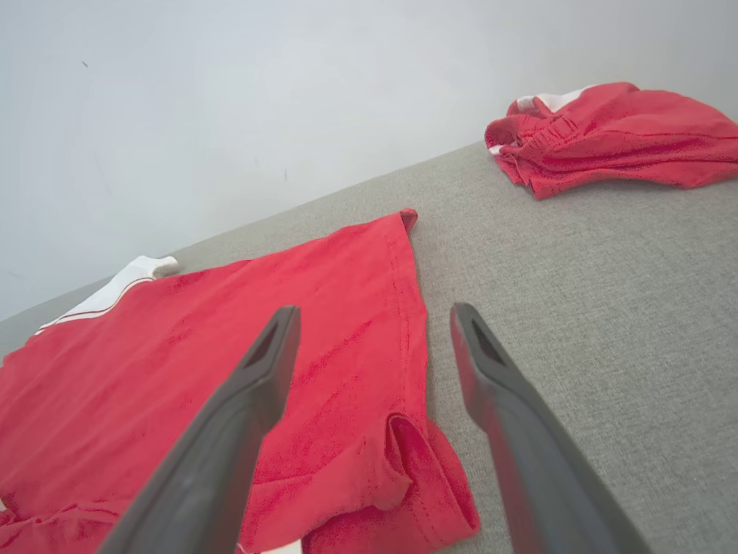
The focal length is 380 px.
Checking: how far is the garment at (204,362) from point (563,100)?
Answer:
39.6 cm
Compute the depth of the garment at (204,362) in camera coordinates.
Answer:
25.7 cm
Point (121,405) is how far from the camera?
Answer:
25.2 cm
